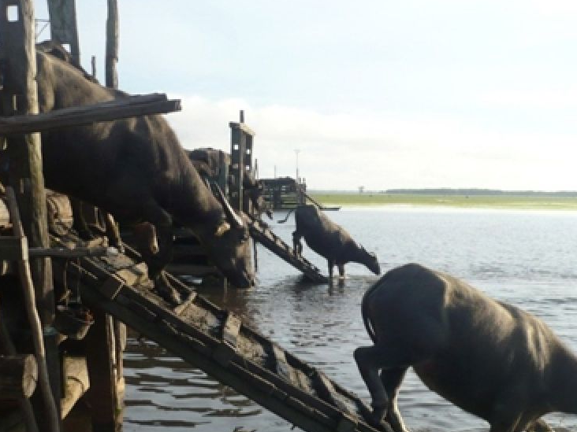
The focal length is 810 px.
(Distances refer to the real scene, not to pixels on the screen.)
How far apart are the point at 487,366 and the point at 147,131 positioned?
4172 millimetres

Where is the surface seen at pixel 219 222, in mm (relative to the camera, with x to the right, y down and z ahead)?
(-812, 73, 9639)

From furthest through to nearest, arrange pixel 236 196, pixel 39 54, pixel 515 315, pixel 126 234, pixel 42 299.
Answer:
pixel 236 196 > pixel 126 234 > pixel 515 315 > pixel 39 54 > pixel 42 299

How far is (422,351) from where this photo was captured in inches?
311

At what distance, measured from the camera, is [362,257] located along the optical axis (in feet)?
87.8

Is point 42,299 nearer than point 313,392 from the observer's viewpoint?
Yes

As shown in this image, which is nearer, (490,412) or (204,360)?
(204,360)

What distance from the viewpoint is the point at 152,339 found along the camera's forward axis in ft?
23.0

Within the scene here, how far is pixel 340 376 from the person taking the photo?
40.4 feet

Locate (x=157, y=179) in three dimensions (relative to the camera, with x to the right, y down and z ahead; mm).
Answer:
(-1366, -388, 8530)

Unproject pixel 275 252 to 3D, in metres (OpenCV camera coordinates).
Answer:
(-0.39, 1.12, 24.73)

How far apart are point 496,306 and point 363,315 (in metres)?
1.41

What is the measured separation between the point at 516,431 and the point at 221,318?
336 centimetres

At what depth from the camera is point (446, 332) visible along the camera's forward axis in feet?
26.2

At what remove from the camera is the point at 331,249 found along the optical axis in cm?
2601

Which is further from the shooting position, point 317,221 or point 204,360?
point 317,221

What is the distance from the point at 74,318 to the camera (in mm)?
6617

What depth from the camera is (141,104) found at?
461cm

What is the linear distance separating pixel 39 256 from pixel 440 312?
4159 mm

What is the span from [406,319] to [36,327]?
3.95m

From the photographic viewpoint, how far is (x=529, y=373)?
8289 mm

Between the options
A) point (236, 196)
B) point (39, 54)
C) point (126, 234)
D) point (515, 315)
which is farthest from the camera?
point (236, 196)

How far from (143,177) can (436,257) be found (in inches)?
1268
